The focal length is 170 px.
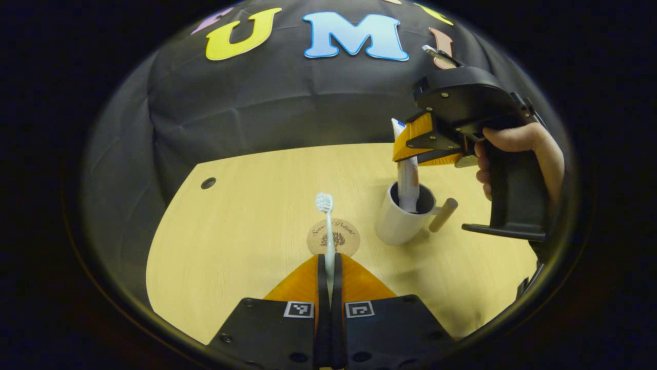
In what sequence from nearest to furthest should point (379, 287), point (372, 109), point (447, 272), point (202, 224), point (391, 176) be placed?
point (379, 287)
point (447, 272)
point (202, 224)
point (391, 176)
point (372, 109)

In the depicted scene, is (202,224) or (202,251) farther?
(202,224)

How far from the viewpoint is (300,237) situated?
0.311m

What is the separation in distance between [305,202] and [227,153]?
21.02 inches

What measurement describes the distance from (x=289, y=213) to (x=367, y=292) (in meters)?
0.300

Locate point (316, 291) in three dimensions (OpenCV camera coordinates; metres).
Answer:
(-0.008, 0.074, 0.082)

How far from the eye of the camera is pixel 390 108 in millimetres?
558

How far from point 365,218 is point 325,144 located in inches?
17.41

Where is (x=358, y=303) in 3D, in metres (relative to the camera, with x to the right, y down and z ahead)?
(0.015, 0.070, 0.063)

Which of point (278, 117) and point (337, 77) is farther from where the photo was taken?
point (278, 117)

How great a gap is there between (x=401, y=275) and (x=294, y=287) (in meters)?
0.244

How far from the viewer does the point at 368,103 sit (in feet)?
1.799

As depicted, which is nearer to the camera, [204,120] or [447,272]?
[447,272]

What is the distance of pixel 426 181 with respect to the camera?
0.430m

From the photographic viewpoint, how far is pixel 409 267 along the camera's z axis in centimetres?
24.5

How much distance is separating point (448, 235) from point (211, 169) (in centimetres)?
80.0

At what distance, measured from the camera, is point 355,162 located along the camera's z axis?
19.71 inches

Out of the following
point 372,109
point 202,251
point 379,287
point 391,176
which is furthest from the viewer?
point 372,109

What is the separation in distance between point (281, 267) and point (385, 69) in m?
0.769

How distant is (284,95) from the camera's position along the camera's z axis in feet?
1.675

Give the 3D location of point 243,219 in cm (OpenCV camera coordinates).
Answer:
(-20.2, 8.9, 34.3)

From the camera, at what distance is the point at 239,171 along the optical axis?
48.6cm

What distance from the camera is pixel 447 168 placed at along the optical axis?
1.577 feet
